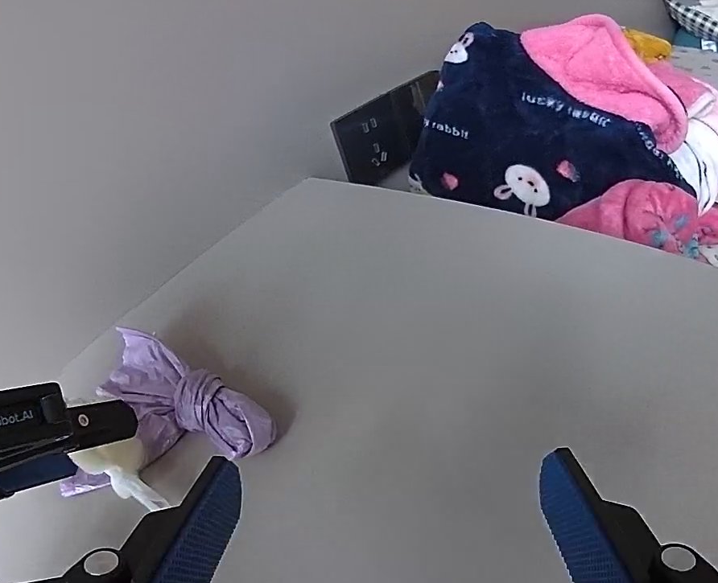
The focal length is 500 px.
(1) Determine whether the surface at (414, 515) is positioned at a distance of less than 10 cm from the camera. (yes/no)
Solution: no
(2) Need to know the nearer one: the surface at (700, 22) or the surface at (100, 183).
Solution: surface at (100, 183)
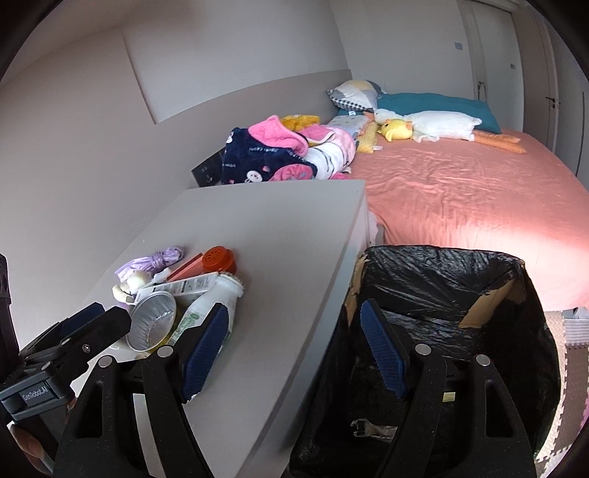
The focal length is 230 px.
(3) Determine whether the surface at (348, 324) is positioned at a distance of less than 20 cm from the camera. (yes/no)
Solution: no
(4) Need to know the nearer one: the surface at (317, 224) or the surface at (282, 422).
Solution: surface at (282, 422)
